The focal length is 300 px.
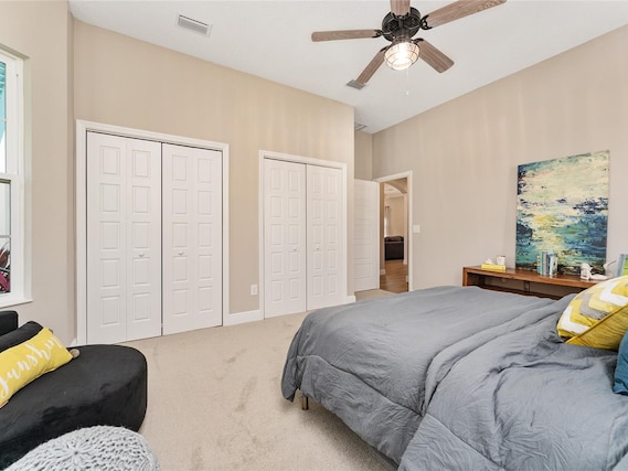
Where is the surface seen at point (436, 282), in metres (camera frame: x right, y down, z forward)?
(1.85, 0.71, 4.43)

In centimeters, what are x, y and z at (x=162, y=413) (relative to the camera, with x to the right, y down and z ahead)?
(-94, 111, 187)

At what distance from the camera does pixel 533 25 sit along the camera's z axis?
2712 millimetres

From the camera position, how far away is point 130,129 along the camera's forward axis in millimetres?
3033

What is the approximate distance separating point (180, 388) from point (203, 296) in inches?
55.3

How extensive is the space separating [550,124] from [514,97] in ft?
1.81

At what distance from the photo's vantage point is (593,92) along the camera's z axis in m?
2.89

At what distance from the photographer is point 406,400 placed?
1158 millimetres

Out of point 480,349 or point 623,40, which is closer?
point 480,349

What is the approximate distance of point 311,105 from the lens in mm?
4208

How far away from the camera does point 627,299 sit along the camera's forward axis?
1.05 metres

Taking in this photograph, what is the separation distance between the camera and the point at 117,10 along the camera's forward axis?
2681mm

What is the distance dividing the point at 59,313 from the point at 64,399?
4.90ft

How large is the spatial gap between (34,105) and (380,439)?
10.6 feet

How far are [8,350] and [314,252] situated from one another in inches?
125

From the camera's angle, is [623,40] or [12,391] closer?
[12,391]

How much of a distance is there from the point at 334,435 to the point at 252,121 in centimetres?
341

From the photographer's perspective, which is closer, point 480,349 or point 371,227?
point 480,349

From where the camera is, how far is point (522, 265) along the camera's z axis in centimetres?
339

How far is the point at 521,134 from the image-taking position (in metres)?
3.46

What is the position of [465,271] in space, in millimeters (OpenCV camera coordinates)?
(1876, 451, 3632)

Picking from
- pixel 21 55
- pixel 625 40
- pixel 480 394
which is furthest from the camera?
pixel 625 40

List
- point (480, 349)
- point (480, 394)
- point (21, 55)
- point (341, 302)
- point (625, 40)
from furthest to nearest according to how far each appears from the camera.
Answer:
point (341, 302) → point (625, 40) → point (21, 55) → point (480, 349) → point (480, 394)
